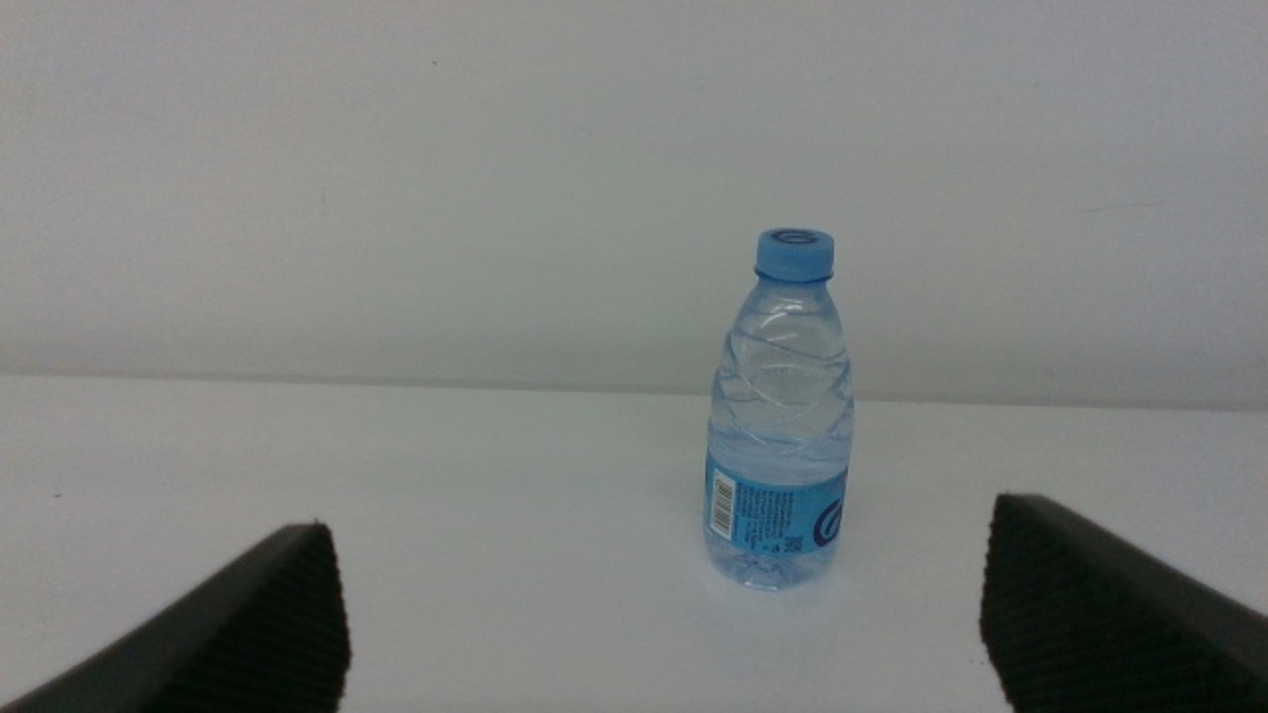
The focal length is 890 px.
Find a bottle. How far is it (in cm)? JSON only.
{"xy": [787, 420], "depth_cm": 36.9}
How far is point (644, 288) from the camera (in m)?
0.64
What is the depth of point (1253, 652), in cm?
7.6
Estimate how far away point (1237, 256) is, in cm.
61.4
